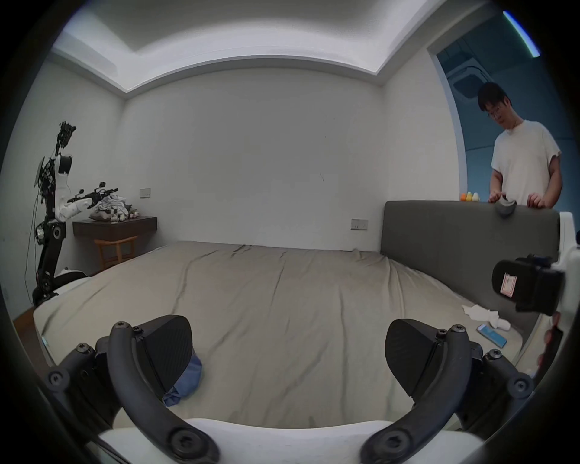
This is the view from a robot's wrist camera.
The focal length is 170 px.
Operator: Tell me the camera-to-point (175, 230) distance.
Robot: 1.45 m.
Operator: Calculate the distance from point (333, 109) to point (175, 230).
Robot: 1.93 m.
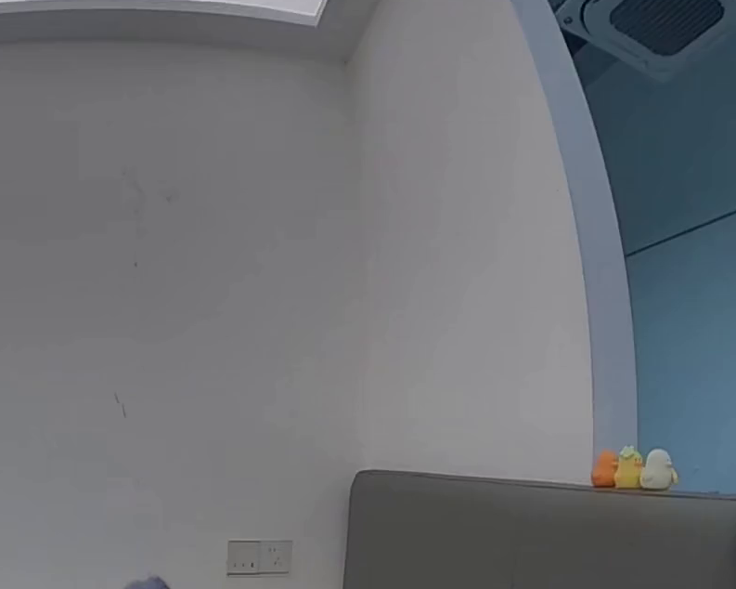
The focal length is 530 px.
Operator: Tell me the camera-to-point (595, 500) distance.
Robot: 0.63 m.
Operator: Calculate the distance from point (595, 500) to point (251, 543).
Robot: 0.96 m.
